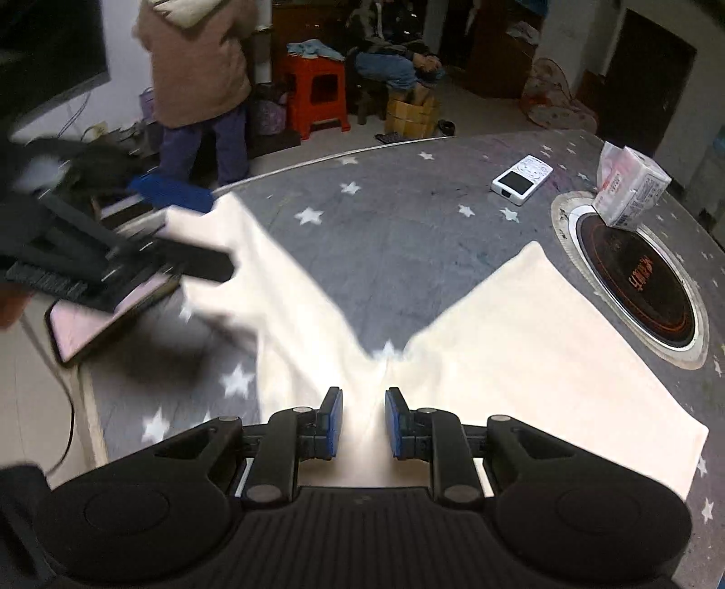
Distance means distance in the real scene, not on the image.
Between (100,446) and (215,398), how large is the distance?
3.67 inches

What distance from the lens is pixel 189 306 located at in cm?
23.1

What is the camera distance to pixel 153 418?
0.179 metres

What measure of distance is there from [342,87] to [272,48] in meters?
0.480

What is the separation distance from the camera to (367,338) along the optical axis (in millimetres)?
231

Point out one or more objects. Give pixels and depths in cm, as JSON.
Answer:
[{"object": "phone", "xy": [91, 326], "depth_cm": 19.7}, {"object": "grey star-patterned table", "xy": [408, 236], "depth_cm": 30.0}]

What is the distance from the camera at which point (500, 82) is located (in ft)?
9.360

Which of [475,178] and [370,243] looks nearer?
[370,243]

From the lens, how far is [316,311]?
227 mm

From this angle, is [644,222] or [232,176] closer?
[644,222]

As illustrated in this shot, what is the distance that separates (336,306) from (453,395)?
0.104 meters

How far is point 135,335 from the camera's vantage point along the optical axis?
0.211 m

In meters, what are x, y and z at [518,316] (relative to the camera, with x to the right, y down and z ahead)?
(0.124, 0.002, 0.246)

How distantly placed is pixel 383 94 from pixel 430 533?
7.095 ft

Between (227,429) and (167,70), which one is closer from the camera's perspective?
(227,429)

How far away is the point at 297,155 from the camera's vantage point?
1.629 m

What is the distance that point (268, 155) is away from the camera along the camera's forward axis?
1.612m

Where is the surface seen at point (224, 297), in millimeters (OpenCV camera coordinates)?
(-98, -12, 228)
